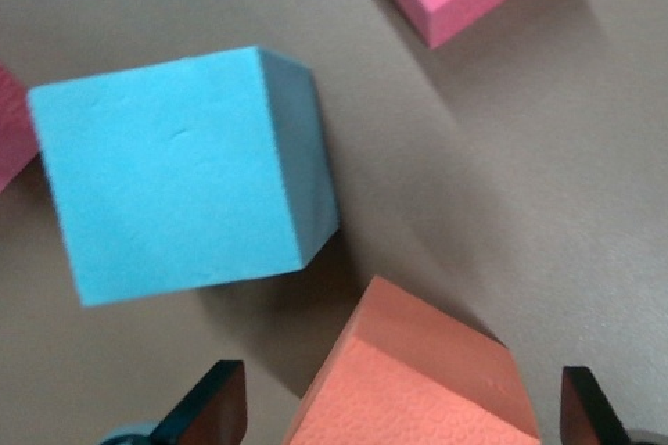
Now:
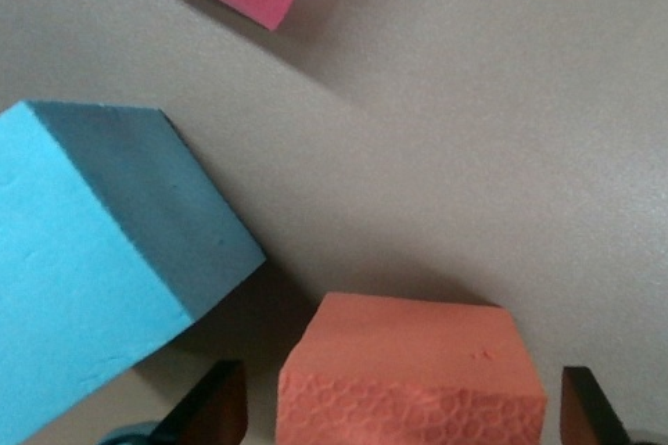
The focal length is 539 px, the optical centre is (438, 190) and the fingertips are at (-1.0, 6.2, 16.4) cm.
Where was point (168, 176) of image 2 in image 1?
[305, 133]
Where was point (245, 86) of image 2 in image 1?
[386, 82]
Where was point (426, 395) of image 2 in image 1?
[452, 402]
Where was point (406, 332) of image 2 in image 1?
[436, 340]
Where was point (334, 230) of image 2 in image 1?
[402, 228]
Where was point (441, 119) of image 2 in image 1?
[529, 179]
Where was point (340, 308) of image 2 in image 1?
[386, 293]
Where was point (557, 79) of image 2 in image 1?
[634, 189]
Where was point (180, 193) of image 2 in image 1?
[309, 151]
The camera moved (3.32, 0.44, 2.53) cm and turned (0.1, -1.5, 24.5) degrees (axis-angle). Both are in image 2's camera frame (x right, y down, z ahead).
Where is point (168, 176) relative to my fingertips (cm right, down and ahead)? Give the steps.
Match in image 1: (305, 133)
Lens distortion: small
Without the rotation = (305, 133) rotated by (-0.1, 1.5, -24.5) degrees = (308, 191)
Parallax in x = 308 - 168 = 140 px
Pixels from centre = 308 - 438 = -130 px
Depth = (focal length · move right - pixels from centre · move ahead) / parallax = (539 · 3.32 - (-130) · 2.53) / 140 = (1789.48 - (-328.9)) / 140 = 2118.38 / 140 = 15.1 cm
Right of the camera = (x - centre x) · depth / focal length = (168 - 438) · 15.1 / 539 = -7.6 cm
Down from the camera = (y - centre y) · depth / focal length = (176 - 190) · 15.1 / 539 = -0.4 cm
Offset = (right, down, depth) - fingertips = (-7.6, -0.4, 15.1) - (-1.0, 6.2, 16.4) = (-6.6, -6.6, -1.3) cm
Between the fingers? no
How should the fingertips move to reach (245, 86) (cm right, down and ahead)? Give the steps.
Match in image 1: (386, 82)
Lens distortion: small
Without the rotation = (386, 82) rotated by (-0.1, 1.5, -24.5) degrees = (360, 112)
Parallax in x = 360 - 245 = 115 px
Pixels from centre = 360 - 438 = -78 px
Depth = (focal length · move right - pixels from centre · move ahead) / parallax = (539 · 3.32 - (-78) · 2.53) / 115 = (1789.48 - (-197.34)) / 115 = 1986.82 / 115 = 17.3 cm
Right of the camera = (x - centre x) · depth / focal length = (245 - 438) · 17.3 / 539 = -6.2 cm
Down from the camera = (y - centre y) · depth / focal length = (86 - 190) · 17.3 / 539 = -3.3 cm
Offset = (right, down, depth) - fingertips = (-6.2, -3.3, 17.3) - (-1.0, 6.2, 16.4) = (-5.2, -9.5, 0.9) cm
Between the fingers? no
